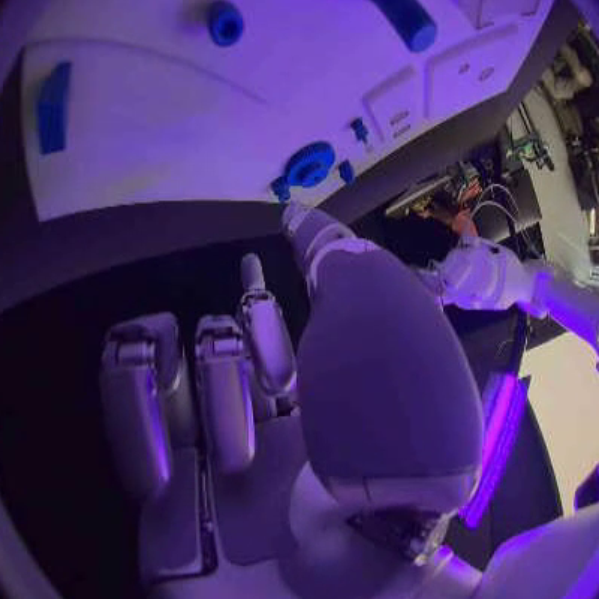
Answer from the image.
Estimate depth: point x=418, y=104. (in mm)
159 millimetres

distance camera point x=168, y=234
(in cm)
21.8 centimetres

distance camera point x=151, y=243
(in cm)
21.2 centimetres

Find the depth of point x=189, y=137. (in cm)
11.1 centimetres

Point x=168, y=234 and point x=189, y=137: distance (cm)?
14.0 centimetres

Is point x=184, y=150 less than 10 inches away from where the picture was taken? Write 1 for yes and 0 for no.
1

